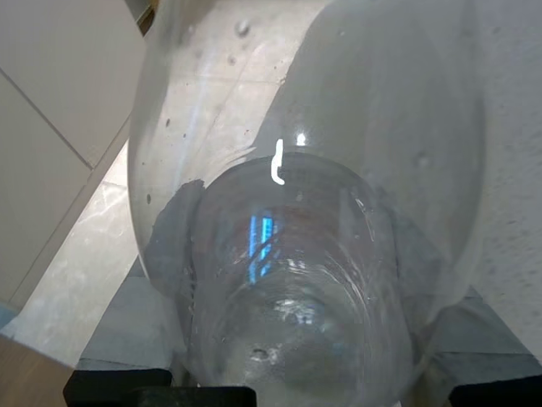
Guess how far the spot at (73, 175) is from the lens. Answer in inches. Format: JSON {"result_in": 59.2}
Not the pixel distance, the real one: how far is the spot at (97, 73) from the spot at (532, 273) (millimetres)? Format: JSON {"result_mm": 1668}
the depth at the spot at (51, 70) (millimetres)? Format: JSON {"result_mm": 1357}
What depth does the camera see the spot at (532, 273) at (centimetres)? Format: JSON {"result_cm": 21.8}
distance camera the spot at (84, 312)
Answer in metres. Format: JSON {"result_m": 1.311}
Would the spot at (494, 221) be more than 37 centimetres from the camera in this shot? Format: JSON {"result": false}
